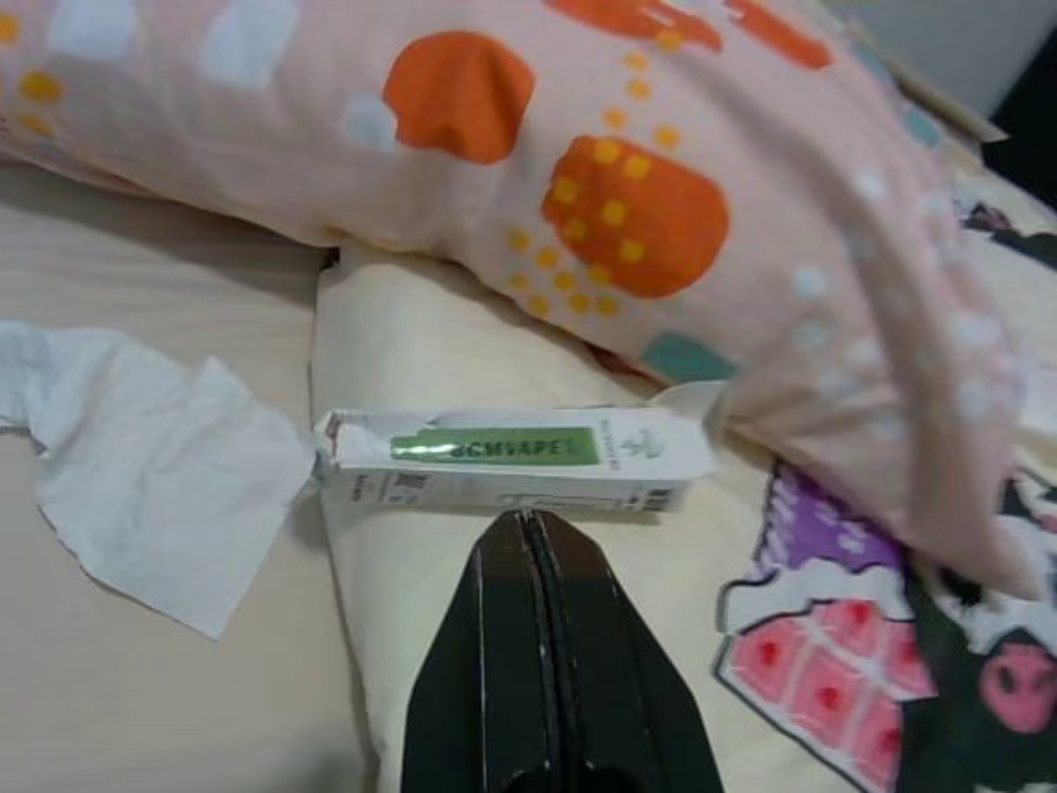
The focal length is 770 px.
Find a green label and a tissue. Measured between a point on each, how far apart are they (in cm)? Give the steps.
Green label: at (509, 460), depth ≈ 27.3 cm
Tissue: at (132, 456), depth ≈ 29.6 cm
Offset in the image plane ≈ 14.6 cm
Depth offset = 29.6 − 27.3 = 2.3 cm
Distance = √(offset in the image plane² + depth offset²) = √(14.6² + 2.3²) = 14.8 cm
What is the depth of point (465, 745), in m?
0.069
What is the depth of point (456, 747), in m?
0.069
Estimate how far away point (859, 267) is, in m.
0.297
